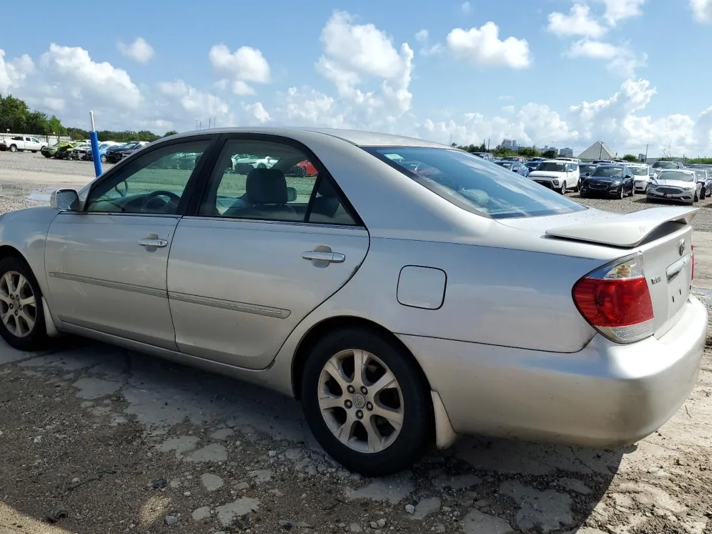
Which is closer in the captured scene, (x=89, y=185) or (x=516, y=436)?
(x=516, y=436)

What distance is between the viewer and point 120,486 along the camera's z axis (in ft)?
9.37

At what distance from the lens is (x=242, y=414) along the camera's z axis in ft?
12.0

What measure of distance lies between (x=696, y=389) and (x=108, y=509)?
3605 millimetres

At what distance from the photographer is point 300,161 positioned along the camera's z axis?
10.8ft

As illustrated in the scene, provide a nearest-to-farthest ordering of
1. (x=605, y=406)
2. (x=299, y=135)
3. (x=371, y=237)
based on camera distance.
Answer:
(x=605, y=406) < (x=371, y=237) < (x=299, y=135)

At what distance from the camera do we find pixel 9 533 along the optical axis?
8.28 feet

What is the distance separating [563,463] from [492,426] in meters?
0.78

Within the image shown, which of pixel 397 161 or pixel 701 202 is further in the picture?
pixel 701 202

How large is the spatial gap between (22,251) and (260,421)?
2172 mm

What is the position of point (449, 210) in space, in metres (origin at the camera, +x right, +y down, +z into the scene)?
(0.41, -0.25, 2.78)

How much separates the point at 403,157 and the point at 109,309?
6.72 feet

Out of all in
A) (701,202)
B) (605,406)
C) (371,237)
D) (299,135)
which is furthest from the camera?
(701,202)

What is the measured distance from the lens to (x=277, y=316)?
3.09 m

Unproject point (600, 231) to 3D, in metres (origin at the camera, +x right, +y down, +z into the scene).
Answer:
(0.99, -0.15, 2.58)

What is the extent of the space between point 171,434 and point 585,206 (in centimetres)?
266

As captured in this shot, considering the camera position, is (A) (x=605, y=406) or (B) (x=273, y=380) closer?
(A) (x=605, y=406)

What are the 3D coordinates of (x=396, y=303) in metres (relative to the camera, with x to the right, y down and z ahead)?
(0.17, 0.16, 2.72)

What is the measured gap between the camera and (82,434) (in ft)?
10.9

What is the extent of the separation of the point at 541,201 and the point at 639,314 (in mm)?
1019

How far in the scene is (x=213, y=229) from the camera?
3.39 m

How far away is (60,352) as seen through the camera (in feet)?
14.9

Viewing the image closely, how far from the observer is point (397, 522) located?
105 inches
